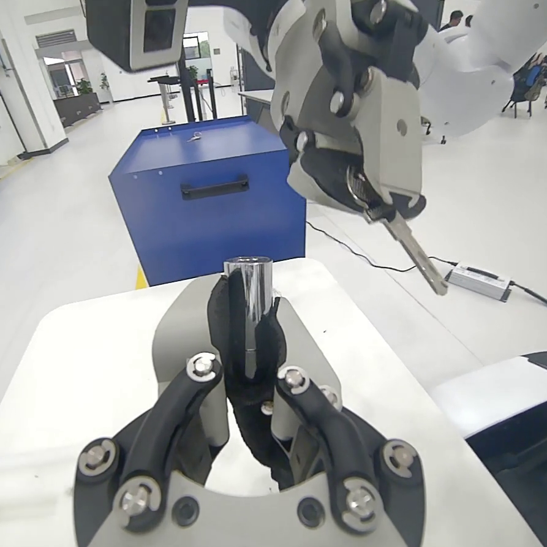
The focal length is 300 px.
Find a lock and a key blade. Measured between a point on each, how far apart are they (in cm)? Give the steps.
Lock: at (247, 296), depth ≈ 11.5 cm
Key blade: at (416, 253), depth ≈ 11.3 cm
Difference in the image plane ≈ 6.8 cm
Depth difference = 11.5 − 11.3 = 0.2 cm
Distance = √(difference in the image plane² + depth difference²) = √(6.8² + 0.2²) = 6.8 cm
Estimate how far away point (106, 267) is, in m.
1.92
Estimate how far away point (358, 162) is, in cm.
12.3
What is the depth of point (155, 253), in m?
0.67
